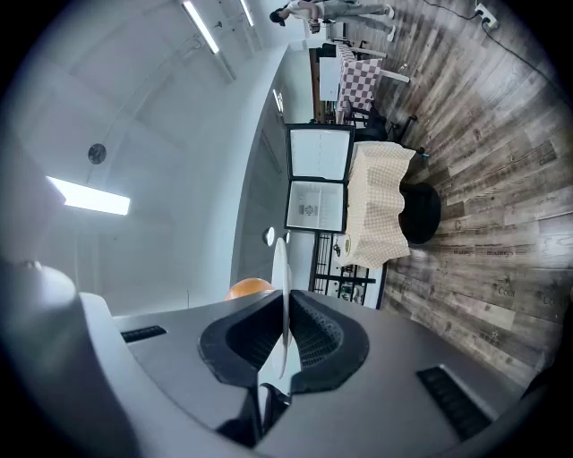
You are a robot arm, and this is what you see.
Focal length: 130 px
From the look of it, the surface at (207, 221) is 7.0 feet from the camera.
The surface at (234, 148) appears at a camera distance of 7.3 feet.
From where the picture was taken, the surface at (326, 228) is about 3.4 feet away.
The estimated depth of the surface at (201, 235) from the camera is 6.9 feet.
The surface at (216, 201) appears at a camera distance of 7.0 feet.
From the lens, the surface at (179, 287) is about 6.5 feet away.
